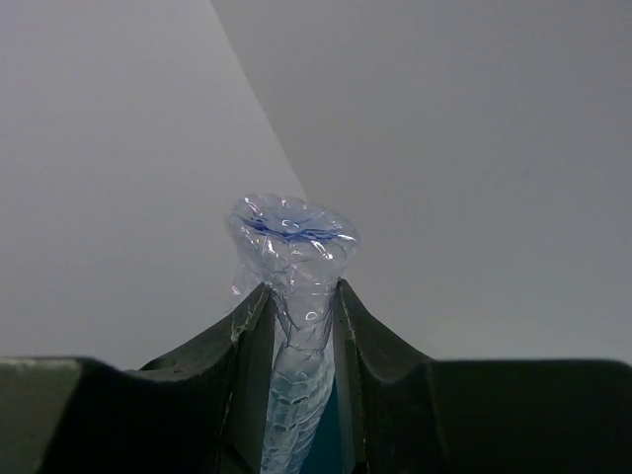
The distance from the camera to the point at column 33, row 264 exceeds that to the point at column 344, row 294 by 11.4 inches.
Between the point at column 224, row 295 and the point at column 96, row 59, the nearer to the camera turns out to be the point at column 96, row 59.
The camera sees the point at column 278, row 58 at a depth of 20.0 inches.
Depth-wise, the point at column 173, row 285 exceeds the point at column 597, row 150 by 7.4 inches.
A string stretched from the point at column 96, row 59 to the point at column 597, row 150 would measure 20.3 inches.
